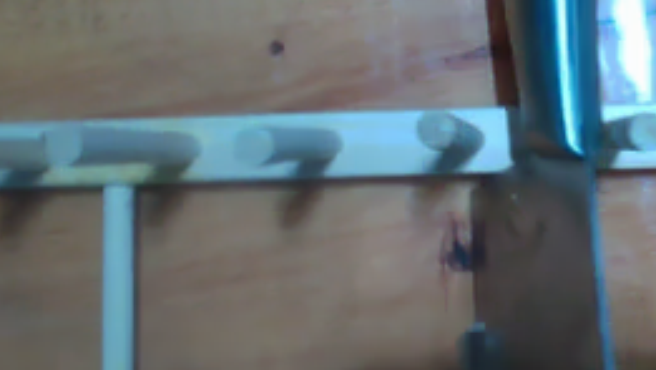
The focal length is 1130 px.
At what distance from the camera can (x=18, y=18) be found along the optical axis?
375 millimetres

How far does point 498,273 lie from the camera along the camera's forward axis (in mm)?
338

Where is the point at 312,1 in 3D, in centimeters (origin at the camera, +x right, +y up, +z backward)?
(-0.5, 5.8, -35.8)

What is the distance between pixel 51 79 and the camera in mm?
373

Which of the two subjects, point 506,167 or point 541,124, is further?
point 506,167

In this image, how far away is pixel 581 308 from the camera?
0.276 meters

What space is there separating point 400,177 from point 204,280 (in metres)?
0.069

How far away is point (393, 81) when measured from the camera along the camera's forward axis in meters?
0.354

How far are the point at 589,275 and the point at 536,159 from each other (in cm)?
4.2

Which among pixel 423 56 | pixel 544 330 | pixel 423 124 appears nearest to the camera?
pixel 544 330

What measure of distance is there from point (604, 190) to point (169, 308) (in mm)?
141

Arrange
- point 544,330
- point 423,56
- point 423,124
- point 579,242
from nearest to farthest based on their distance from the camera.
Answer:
point 579,242, point 544,330, point 423,124, point 423,56

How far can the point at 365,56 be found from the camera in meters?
0.355

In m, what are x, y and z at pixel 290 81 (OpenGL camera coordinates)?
(-0.012, 0.032, -0.360)

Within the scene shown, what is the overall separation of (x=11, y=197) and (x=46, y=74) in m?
0.040

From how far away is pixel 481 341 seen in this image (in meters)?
0.349

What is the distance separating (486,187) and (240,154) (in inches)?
3.04

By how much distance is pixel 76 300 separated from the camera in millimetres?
373

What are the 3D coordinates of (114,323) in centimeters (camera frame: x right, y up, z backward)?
(-6.6, -4.2, -37.0)

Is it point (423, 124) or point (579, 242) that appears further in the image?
point (423, 124)

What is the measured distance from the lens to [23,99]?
375mm

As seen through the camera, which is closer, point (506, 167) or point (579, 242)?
point (579, 242)

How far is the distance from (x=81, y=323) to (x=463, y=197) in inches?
4.95
